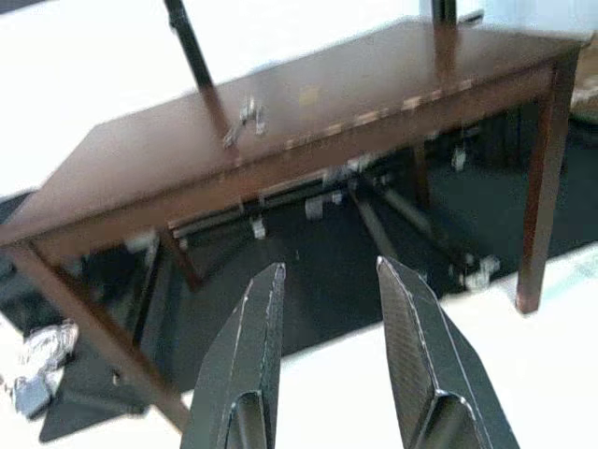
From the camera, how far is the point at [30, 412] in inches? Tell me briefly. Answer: 42.0in or so.
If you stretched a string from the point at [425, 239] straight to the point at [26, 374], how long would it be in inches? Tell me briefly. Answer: Around 50.3in, point to point.
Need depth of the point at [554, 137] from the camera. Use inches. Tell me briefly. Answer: The camera is 26.3in from the point at [554, 137].
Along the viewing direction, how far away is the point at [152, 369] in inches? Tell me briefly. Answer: Somewhere near 31.8in.
